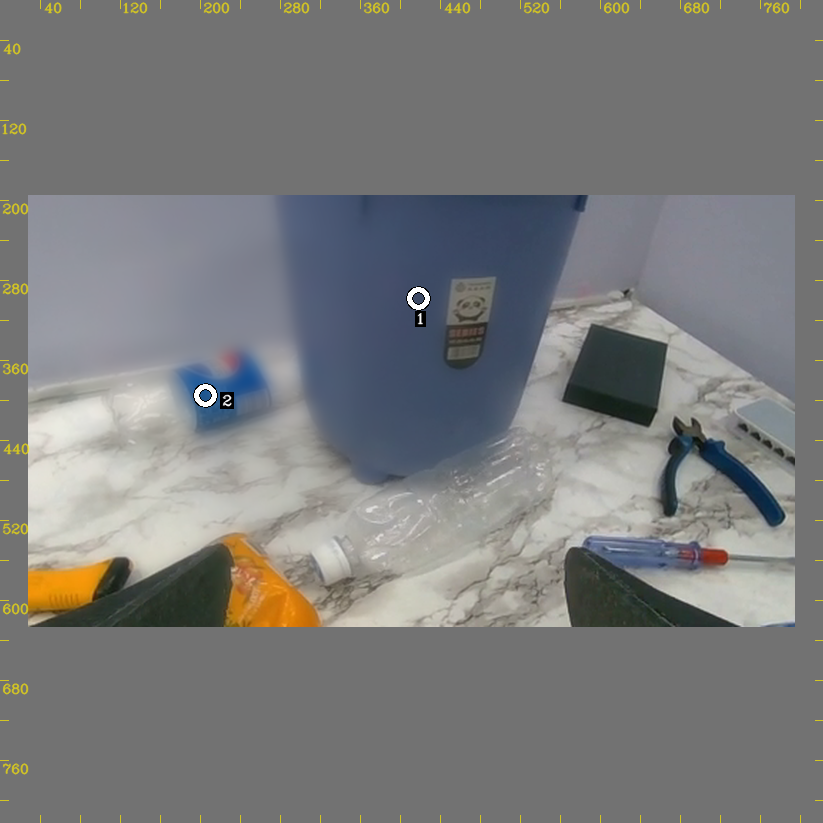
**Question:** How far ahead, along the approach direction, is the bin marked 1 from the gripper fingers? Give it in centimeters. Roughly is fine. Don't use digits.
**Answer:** Twenty-three centimetres

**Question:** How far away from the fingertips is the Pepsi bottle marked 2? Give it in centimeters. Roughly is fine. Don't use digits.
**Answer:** Forty-three centimetres

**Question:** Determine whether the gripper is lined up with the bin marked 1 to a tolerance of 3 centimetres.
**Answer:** Nope

